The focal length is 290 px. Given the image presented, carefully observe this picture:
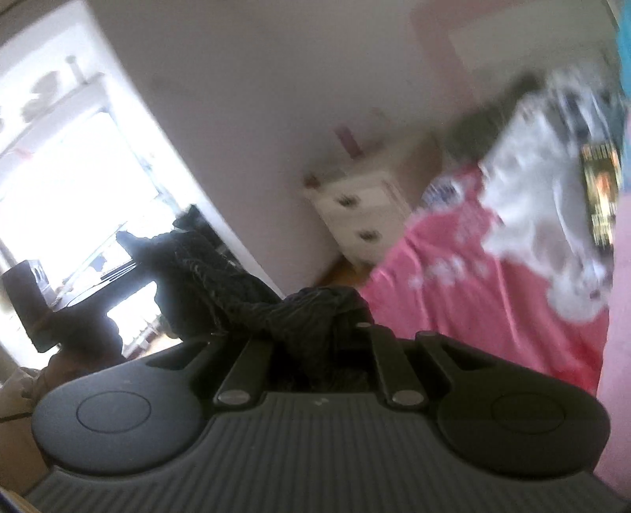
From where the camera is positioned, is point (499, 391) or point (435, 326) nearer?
point (499, 391)

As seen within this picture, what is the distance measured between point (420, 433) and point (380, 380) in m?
0.019

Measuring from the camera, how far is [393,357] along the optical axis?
75mm

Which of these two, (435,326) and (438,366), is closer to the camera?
(438,366)

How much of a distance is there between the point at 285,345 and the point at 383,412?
1.62 inches

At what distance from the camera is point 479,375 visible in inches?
2.51

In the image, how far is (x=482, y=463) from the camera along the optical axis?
3.9 cm

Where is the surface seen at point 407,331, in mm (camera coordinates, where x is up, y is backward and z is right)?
(-129, -517, 158)

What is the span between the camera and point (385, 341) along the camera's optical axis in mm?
86

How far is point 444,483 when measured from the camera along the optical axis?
3.6cm

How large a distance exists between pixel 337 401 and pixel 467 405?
3.0 centimetres

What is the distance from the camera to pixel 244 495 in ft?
0.116

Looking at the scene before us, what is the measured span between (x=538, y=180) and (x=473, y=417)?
533 millimetres

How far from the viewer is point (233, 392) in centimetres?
6.1

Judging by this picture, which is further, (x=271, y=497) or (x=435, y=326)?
(x=435, y=326)

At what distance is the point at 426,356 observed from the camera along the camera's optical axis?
0.252 feet

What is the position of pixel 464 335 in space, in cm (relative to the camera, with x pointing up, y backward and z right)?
(-12.0, -42.9, 23.1)
